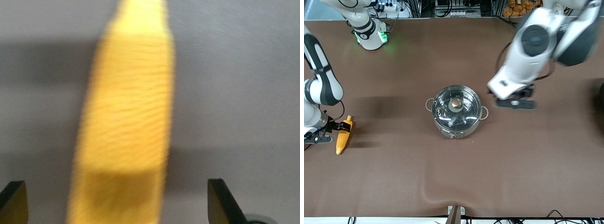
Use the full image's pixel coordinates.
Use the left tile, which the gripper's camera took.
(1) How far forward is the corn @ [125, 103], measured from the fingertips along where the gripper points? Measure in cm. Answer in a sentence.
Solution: In the gripper's forward direction, the gap from the tips to the corn @ [125, 103] measures 0.9 cm.
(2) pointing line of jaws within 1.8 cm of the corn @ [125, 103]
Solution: No.
